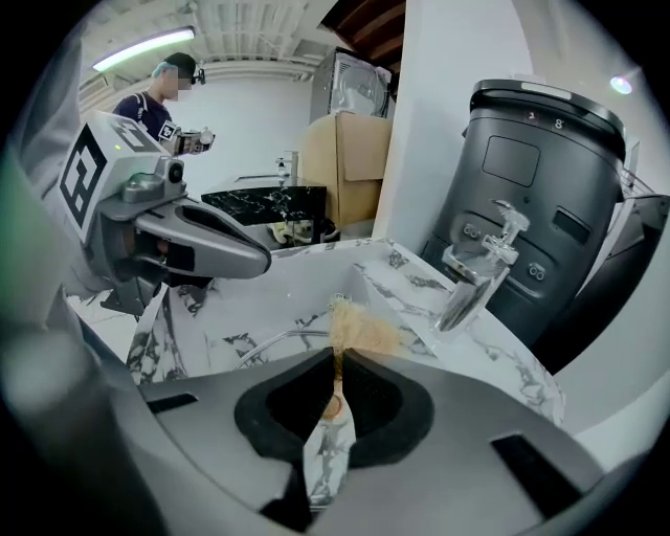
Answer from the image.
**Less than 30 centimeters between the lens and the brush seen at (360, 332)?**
Yep.

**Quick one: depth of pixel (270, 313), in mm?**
Close to 300 millimeters.

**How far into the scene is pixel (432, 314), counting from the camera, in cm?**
Around 23.2 centimeters.

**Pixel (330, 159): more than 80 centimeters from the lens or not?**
Nope.

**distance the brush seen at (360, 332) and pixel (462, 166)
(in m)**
Around 0.657 meters.

